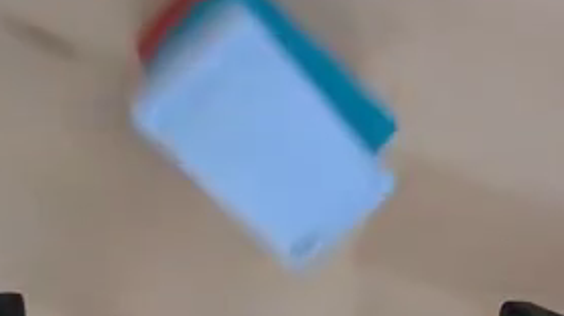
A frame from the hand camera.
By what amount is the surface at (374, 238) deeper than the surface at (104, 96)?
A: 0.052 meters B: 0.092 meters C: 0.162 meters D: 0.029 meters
A

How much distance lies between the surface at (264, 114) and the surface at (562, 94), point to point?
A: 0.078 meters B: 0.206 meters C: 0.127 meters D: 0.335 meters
C

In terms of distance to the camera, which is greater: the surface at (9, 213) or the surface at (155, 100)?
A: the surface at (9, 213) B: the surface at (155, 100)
A

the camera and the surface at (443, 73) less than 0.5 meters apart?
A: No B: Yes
B

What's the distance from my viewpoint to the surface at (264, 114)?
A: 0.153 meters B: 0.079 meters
A

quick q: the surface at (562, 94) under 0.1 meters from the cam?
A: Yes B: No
B

